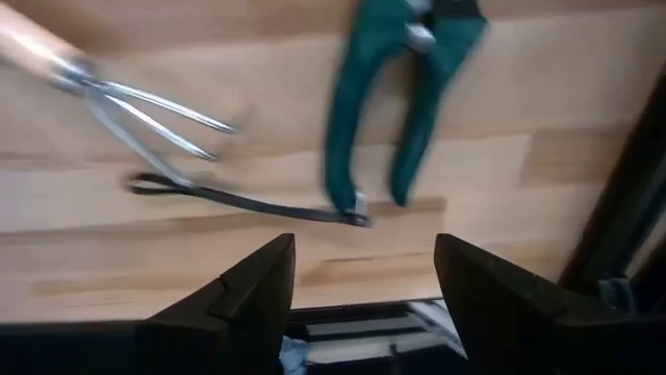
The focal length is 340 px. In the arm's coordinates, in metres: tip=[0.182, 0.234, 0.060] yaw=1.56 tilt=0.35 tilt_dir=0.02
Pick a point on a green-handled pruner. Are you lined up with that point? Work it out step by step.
Green-handled pruner: at (425, 120)
Where the gripper would land: (360, 129)
Error right in the image ≈ 0.027 m
Error up in the image ≈ 0.012 m
Image right, in the arm's axes = (cos(yaw), sin(yaw)) = (cos(1.56), sin(1.56)) = (0.011, 1.000)
Image up, in the arm's axes = (-sin(yaw), cos(yaw)) = (-1.000, 0.011)
Move = error right × image right + error up × image up = 0.027 × (0.011, 1.000) + 0.012 × (-1.000, 0.011) = (-0.012, 0.027) m
New position = tip + move = (0.182, 0.234) + (-0.012, 0.027) = (0.170, 0.261) m
Length of the move = √((-0.012)² + 0.027²) = 0.030 m
Lined up (within 0.02 m)? 0.030 ≥ 0.02, so no
